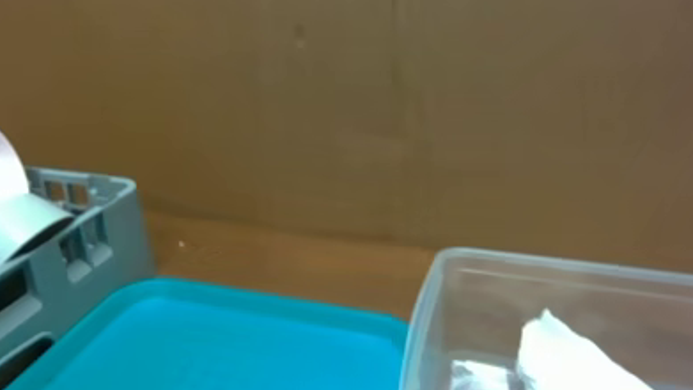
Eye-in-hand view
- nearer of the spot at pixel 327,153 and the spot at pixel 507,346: the spot at pixel 507,346
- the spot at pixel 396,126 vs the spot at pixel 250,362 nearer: the spot at pixel 250,362
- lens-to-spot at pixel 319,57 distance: 0.60m
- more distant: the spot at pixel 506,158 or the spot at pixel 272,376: the spot at pixel 506,158
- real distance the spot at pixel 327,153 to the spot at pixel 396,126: 0.08m
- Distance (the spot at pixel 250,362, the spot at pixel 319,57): 0.32m
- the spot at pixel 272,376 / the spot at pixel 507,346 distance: 0.18m
